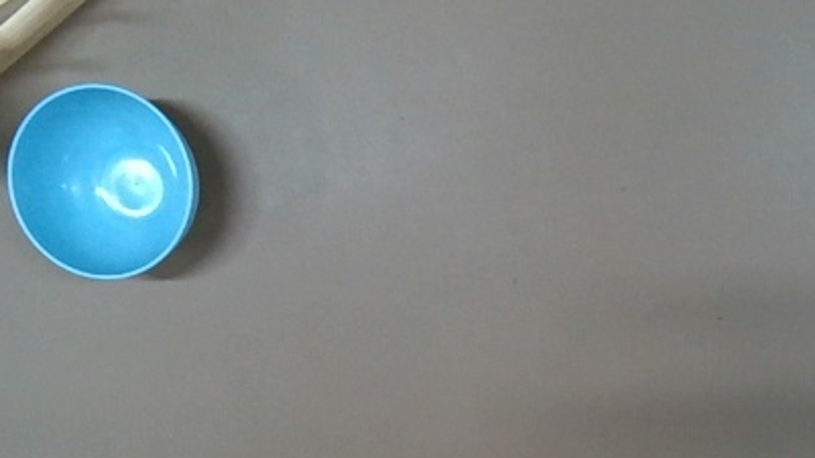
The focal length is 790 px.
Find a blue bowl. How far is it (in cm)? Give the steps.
Position in the image: (98, 169)
Edge pixels: (36, 245), (165, 116)
Span in the image = √((165 − 36)² + (245 − 116)²) = 182 px
True span ≈ 13.3 cm
Depth = focal length × true span / span in the image = 790 × 13.3 / 182 = 57.7 cm
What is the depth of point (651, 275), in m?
0.594
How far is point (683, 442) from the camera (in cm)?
61.2
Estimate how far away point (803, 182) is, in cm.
57.9
